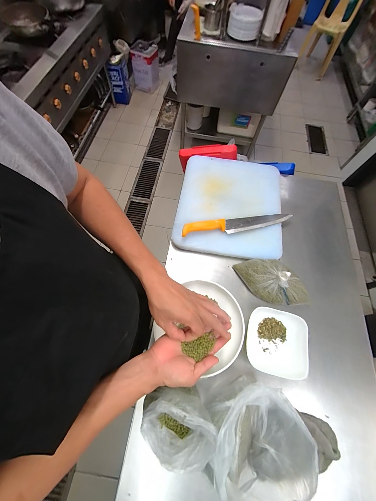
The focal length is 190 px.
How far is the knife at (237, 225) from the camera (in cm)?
59.7
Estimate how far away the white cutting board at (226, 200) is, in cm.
65.4
